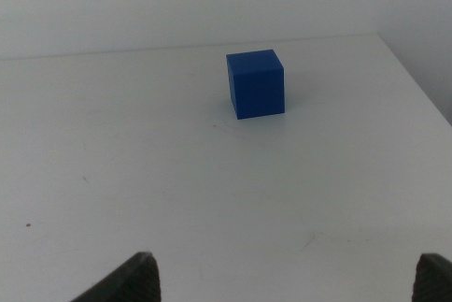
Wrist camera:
L/R of the blue cube w.r.t. gripper = left
the blue cube distance along gripper axis (centimetres) = 32.8
